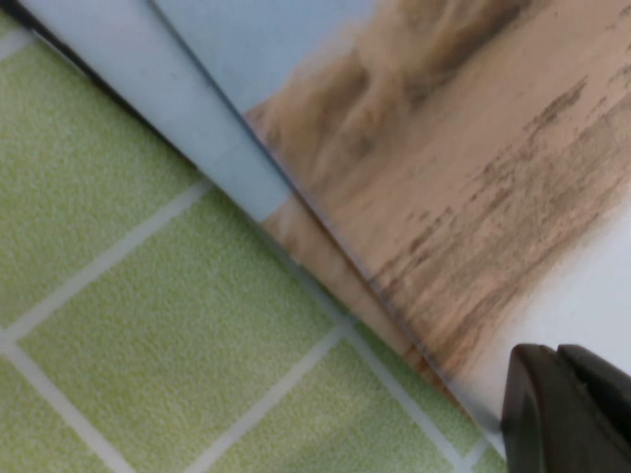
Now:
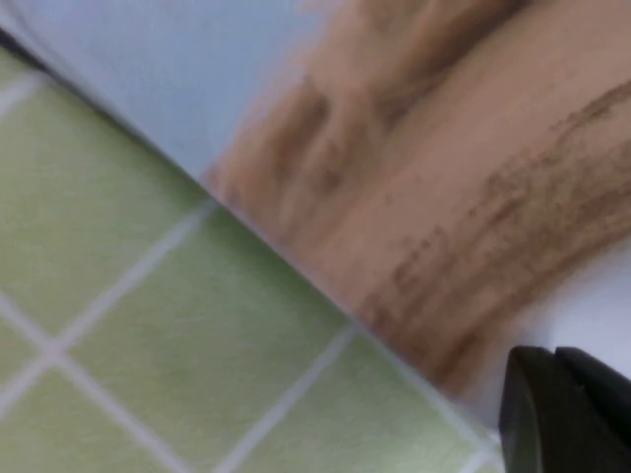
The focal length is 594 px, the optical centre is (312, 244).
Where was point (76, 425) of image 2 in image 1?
[24, 425]
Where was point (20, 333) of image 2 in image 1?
out of view
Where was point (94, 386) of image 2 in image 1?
[47, 382]
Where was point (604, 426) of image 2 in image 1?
on the gripper
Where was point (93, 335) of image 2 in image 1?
[48, 324]
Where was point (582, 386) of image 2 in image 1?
on the gripper
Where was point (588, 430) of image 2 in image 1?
on the gripper
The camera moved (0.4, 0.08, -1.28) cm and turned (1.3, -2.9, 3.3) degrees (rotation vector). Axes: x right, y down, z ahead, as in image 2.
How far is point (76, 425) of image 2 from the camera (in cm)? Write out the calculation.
Match in image 1: (24, 425)
Lens distortion: small
Without the rotation = (24, 425) rotated by (-1.3, 2.9, -3.3) degrees = (69, 451)
Disparity in y = 451 − 425 = 26 px
Pixels from centre = 451 − 244 = 207 px
Depth = (focal length × move down − pixels from centre × move ahead) / disparity = (594 × 0.08 − 207 × (-1.28)) / 26 = (47.52 − (-264.96)) / 26 = 312.48 / 26 = 12.0 cm
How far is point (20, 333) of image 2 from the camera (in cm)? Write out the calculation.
Match in image 1: out of view, so can't triangulate
Depth ≈ 12.0 cm
